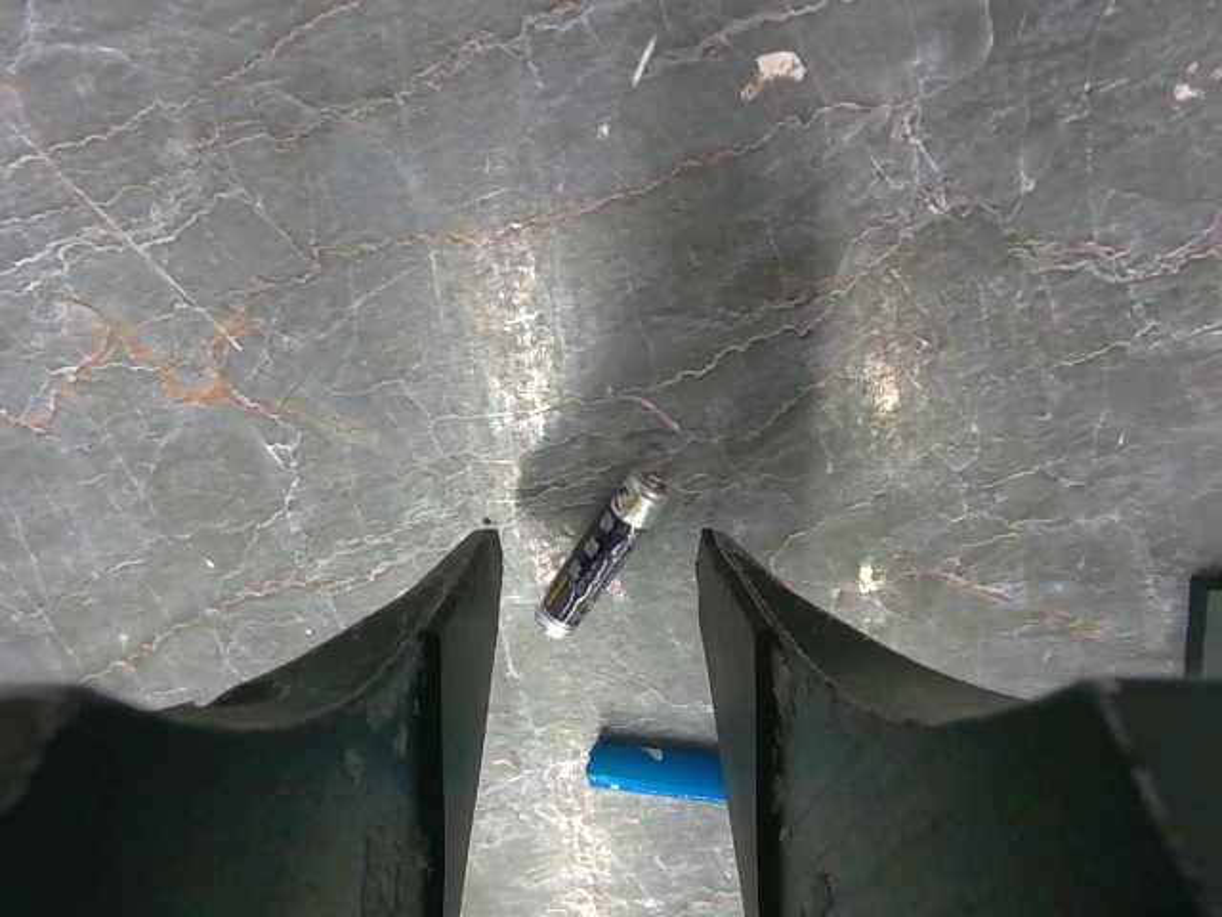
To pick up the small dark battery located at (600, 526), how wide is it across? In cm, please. 1 cm.
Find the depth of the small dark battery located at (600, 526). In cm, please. 15 cm.
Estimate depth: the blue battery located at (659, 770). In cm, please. 17 cm.
